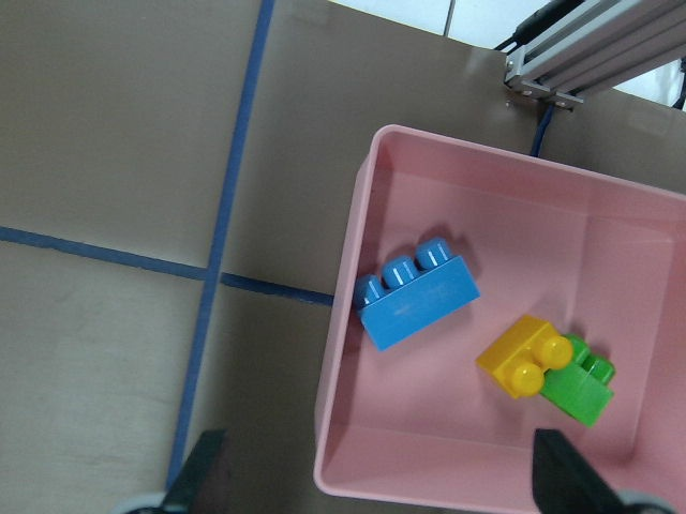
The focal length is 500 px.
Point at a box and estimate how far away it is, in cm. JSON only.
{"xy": [577, 248], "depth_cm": 46.0}
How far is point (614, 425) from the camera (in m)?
0.472
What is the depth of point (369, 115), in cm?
42.1
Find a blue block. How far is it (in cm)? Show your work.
Position in the image: (422, 293)
Opposite edges: (361, 319), (464, 262)
Size in the image = √((464 − 361)² + (319 − 262)²) = 118 px
Actual size ≈ 9.6 cm
Depth = focal length × actual size ÷ size in the image = 500 × 9.6 ÷ 118 = 40.7 cm
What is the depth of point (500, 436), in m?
0.469
